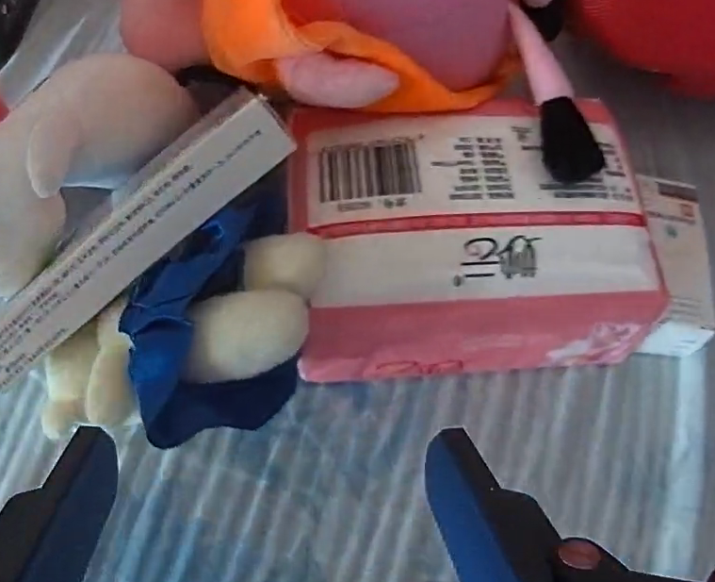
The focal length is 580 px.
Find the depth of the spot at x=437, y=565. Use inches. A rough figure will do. 7 inches
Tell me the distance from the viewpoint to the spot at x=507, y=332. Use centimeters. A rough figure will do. 17 centimeters
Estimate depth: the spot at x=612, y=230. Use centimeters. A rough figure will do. 16 centimeters
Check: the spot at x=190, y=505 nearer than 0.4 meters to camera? yes
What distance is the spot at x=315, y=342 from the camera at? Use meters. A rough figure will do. 0.16 meters
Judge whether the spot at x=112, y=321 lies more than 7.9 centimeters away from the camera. yes
